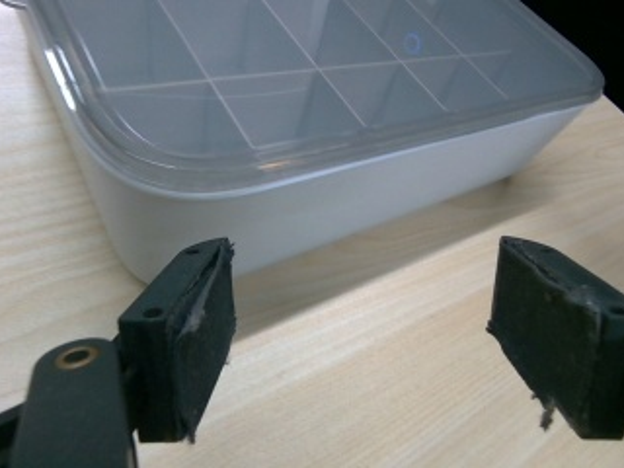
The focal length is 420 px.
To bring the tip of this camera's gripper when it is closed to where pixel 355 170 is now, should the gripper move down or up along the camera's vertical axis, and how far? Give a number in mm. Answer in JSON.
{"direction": "up", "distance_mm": 33}

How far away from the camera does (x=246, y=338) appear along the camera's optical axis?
19.2 centimetres

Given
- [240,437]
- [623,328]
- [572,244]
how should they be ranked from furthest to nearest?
1. [572,244]
2. [240,437]
3. [623,328]

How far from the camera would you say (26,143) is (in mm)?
216

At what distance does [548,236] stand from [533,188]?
1.93 inches

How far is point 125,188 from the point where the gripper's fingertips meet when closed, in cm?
7.8

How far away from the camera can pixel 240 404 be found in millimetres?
175

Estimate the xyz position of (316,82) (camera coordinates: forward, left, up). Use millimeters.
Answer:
(218, -3, 78)

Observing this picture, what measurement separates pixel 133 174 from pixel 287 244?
0.087 metres

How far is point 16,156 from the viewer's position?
0.689 feet

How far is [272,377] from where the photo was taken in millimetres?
185

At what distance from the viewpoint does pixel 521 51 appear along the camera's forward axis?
0.950ft

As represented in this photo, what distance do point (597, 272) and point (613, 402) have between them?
0.911 ft

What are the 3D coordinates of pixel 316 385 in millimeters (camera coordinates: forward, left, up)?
(189, -2, -68)

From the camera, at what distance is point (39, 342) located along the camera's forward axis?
0.549 feet

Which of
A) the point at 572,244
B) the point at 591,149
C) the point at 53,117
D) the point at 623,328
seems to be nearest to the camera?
the point at 623,328

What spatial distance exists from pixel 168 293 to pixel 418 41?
0.263 metres

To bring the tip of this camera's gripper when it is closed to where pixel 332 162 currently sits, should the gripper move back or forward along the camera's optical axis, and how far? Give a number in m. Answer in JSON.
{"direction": "forward", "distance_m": 0.039}

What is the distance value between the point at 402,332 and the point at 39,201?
18.6 centimetres

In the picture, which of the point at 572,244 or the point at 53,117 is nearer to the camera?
the point at 53,117

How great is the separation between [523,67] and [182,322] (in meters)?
0.300

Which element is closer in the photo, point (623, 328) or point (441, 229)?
point (623, 328)

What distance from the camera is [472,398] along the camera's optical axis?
208 mm

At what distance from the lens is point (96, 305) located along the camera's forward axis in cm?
18.1

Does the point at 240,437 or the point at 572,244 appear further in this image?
the point at 572,244

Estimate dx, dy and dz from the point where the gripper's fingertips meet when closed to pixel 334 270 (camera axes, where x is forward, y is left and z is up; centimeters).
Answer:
(11.4, 0.3, -1.2)

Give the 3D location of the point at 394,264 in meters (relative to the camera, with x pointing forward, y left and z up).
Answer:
(0.242, -0.048, -0.017)
